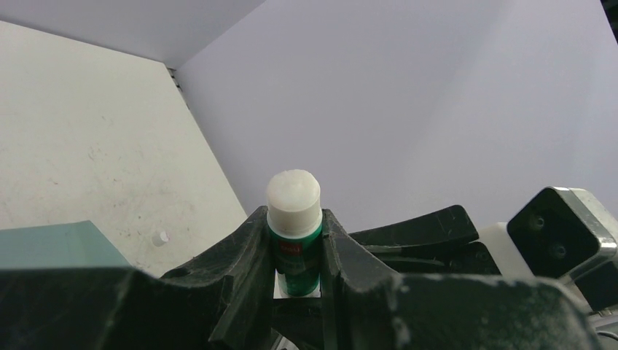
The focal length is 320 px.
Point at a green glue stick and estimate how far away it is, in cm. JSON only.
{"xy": [292, 189], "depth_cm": 10.3}
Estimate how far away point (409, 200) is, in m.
0.80
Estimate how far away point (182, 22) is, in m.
0.71
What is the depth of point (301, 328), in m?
0.13
